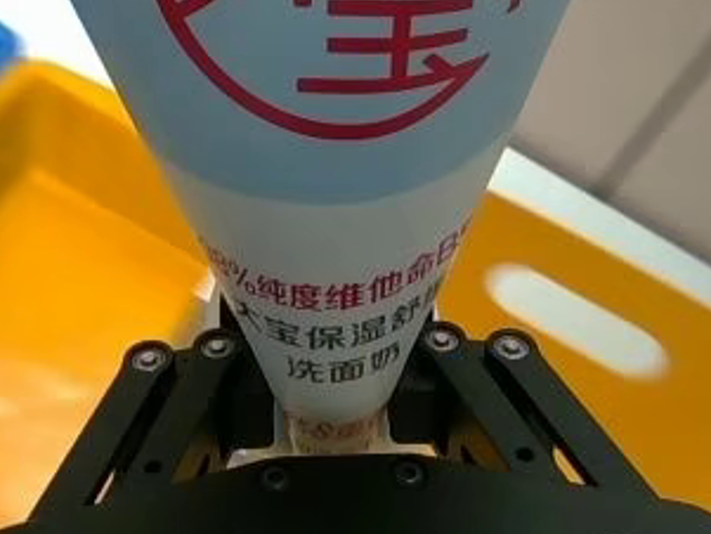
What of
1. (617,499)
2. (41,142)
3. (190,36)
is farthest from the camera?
(41,142)

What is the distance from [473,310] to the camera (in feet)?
1.454

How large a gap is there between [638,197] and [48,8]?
1.217 ft

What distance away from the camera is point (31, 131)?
1.409 ft

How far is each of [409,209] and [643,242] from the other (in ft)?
1.577

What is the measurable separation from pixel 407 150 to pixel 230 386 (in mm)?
67

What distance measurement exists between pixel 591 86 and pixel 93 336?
0.305 meters

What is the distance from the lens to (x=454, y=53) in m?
0.089

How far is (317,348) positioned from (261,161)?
0.139 feet

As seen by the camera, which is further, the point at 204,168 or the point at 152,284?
the point at 152,284

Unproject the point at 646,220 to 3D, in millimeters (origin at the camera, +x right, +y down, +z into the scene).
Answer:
(176, -29, 578)

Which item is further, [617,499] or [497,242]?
[497,242]

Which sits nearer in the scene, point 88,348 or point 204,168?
point 204,168

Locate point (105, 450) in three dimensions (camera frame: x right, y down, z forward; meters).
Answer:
(-0.038, 0.027, 0.140)

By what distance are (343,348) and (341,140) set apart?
0.152 feet

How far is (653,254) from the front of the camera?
55.8 cm

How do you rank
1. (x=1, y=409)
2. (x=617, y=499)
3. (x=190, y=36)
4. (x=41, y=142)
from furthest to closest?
(x=41, y=142)
(x=1, y=409)
(x=617, y=499)
(x=190, y=36)

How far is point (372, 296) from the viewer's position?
124 millimetres

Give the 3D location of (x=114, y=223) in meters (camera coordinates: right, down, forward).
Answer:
(-0.119, -0.022, 0.451)

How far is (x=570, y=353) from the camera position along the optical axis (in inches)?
17.29

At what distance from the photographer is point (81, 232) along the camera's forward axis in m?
0.444

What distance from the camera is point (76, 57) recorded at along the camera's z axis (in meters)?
0.510

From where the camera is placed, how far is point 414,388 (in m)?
0.162
